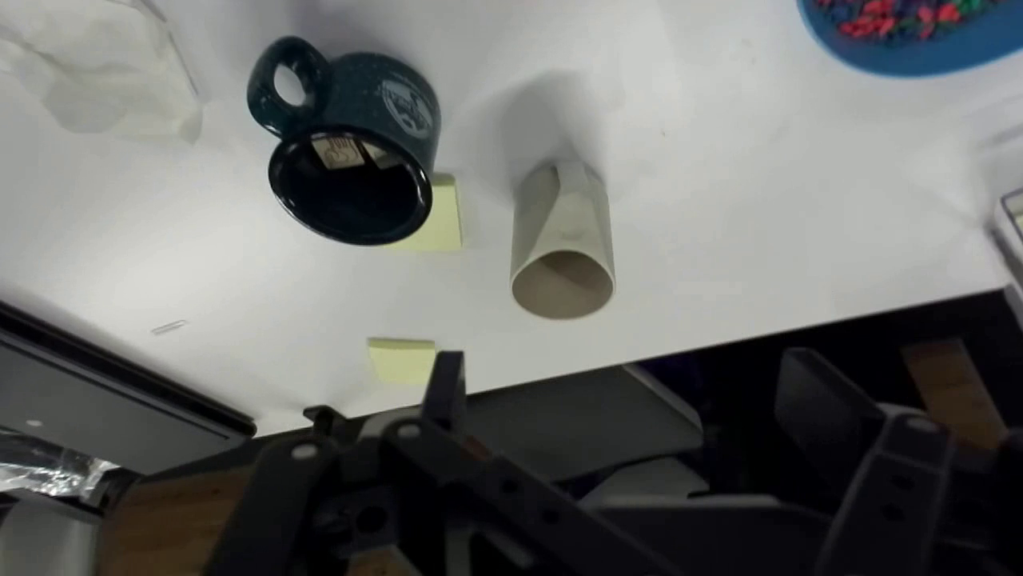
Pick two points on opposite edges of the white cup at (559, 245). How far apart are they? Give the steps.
Real span: about 12.6 cm
Endpoints: (551, 160), (566, 319)
Span in the image = sqrt((566 - 551)^2 + (319 - 160)^2) = 160 px
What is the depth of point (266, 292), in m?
0.611
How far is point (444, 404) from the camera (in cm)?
12.7
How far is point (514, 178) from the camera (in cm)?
48.5
